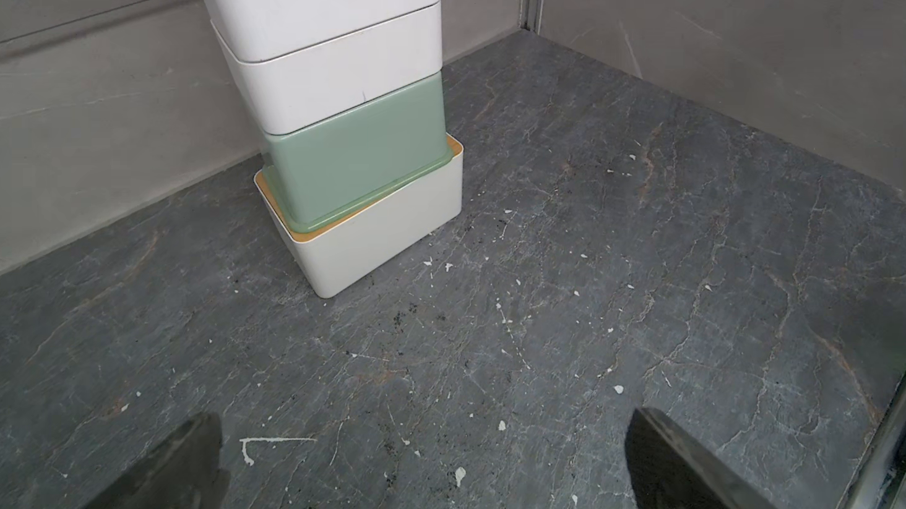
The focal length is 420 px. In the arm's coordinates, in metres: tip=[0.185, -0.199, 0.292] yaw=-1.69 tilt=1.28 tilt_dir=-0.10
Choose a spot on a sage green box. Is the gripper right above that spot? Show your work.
Sage green box: pixel (355, 156)
Where the gripper would land: below the picture
Error right in the picture ≈ -0.074 m
Error up in the picture ≈ 0.277 m
Picture right, in the arm's axes = (cos(yaw), sin(yaw)) = (cos(-1.69), sin(-1.69)) = (-0.119, -0.993)
Picture up, in the arm's axes = (-sin(yaw), cos(yaw)) = (0.993, -0.119)
Move = error right × picture right + error up × picture up = -0.074 × (-0.119, -0.993) + 0.277 × (0.993, -0.119) = (0.284, 0.041) m
Goal = tip + move = (0.185, -0.199) + (0.284, 0.041) = (0.469, -0.158) m
Length of the move = √(0.284² + 0.041²) = 0.287 m
Lined up (within 0.02 m)? 0.287 ≥ 0.02, so no
